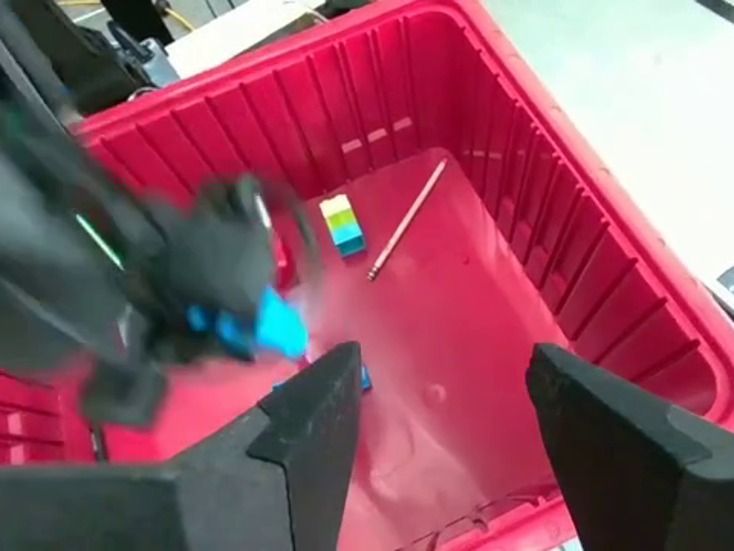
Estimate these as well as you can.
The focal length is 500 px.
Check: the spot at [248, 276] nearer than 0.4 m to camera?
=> yes
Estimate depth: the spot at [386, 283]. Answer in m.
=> roughly 0.508 m
